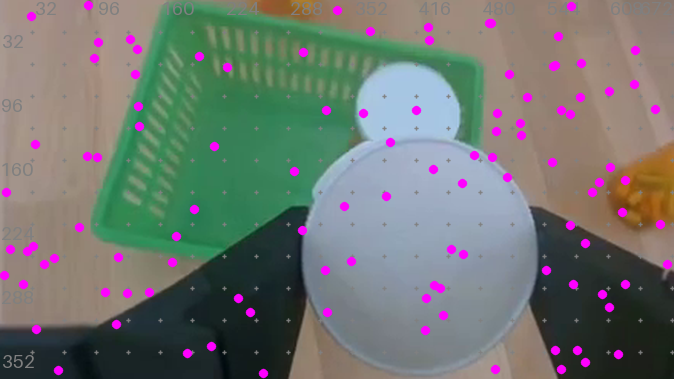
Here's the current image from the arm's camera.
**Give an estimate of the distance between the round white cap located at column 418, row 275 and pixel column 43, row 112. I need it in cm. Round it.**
24 cm.

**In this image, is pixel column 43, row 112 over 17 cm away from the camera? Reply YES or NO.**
YES.

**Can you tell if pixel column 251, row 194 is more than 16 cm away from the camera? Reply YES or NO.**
YES.

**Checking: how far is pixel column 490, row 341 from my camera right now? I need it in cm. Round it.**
9 cm.

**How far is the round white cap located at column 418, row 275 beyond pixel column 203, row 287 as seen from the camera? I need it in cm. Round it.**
2 cm.

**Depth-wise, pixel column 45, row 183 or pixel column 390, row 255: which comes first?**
Pixel column 390, row 255.

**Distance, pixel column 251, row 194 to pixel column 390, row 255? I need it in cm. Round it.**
18 cm.

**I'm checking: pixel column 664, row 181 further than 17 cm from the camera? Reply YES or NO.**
YES.

